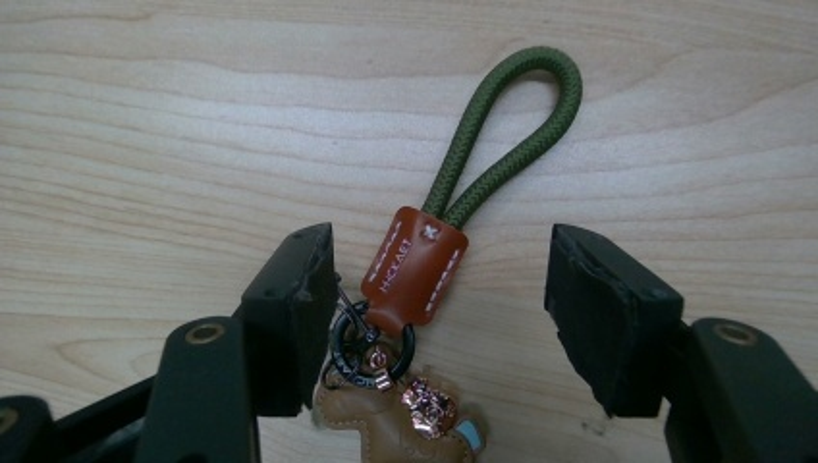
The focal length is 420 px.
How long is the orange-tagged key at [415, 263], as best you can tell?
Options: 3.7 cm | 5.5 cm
3.7 cm

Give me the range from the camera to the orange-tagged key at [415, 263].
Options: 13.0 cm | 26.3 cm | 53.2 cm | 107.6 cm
13.0 cm

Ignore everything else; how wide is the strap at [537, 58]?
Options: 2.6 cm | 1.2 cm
2.6 cm

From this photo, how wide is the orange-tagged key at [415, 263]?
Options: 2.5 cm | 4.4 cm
2.5 cm

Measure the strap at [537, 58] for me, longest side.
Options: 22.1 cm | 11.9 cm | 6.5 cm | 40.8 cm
6.5 cm

